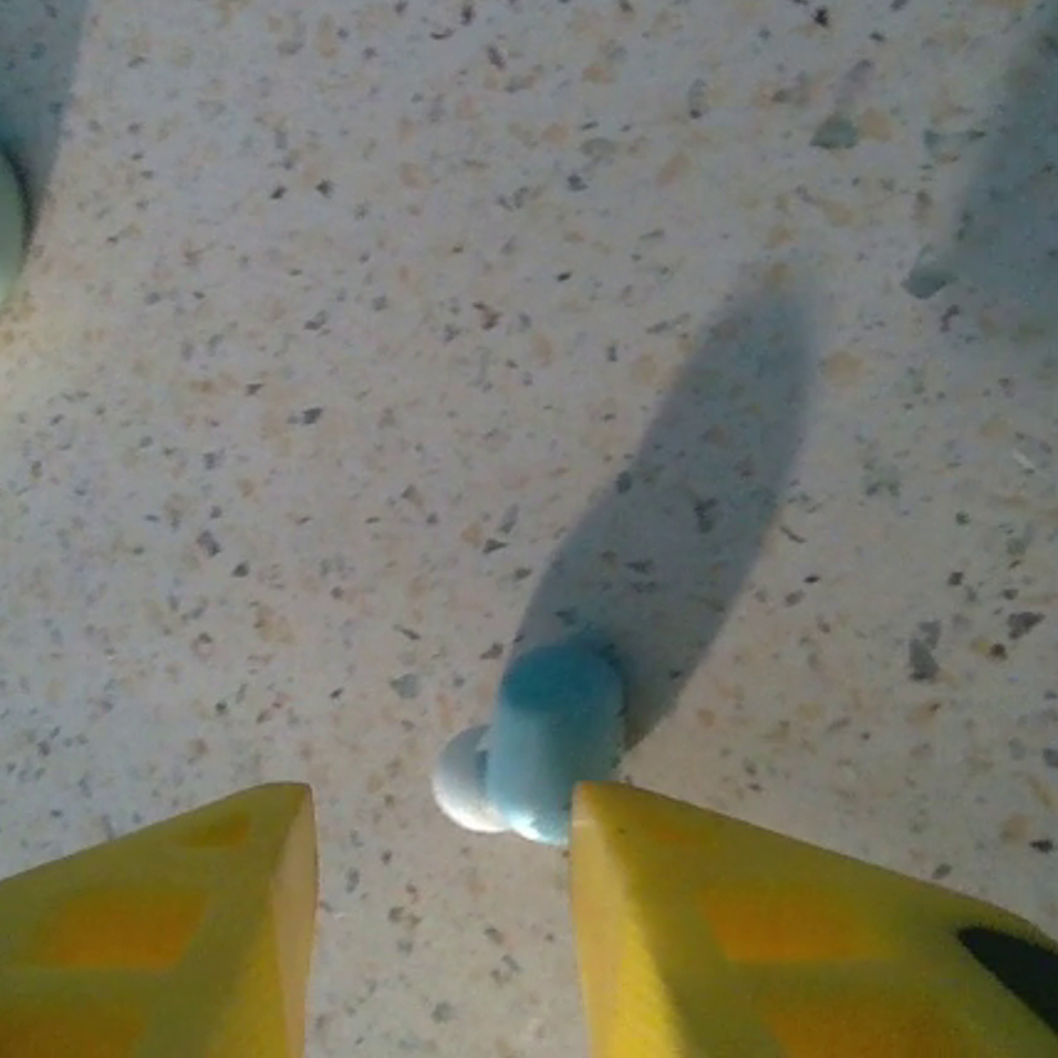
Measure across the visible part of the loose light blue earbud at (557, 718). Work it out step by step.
True size ~ 2.7 cm
Opposite edges: (480, 831), (611, 641)
Apparent size = sqrt((611 - 480)**2 + (831 - 641)**2) = 231 px
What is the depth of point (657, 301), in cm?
10.8
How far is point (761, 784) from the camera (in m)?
0.103
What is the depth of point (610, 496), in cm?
11.2
